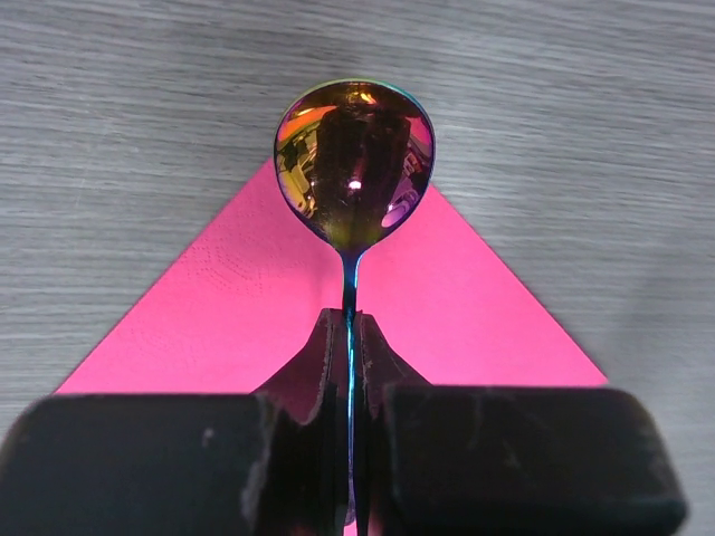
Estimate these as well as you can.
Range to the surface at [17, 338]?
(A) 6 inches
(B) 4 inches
A
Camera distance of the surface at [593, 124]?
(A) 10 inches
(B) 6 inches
B
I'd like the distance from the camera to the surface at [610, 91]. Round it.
6 inches
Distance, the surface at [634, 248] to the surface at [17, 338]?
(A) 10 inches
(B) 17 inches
A
